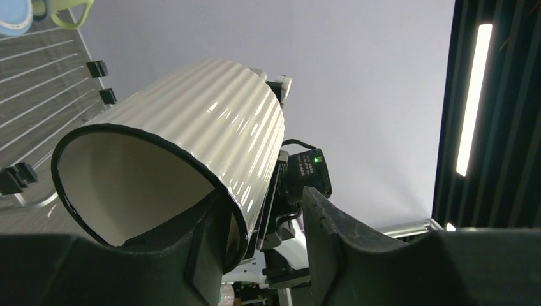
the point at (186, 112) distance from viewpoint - 11cm
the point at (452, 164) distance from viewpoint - 288cm
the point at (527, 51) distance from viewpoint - 208cm
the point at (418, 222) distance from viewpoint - 99cm
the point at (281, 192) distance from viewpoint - 32cm
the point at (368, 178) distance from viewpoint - 89cm
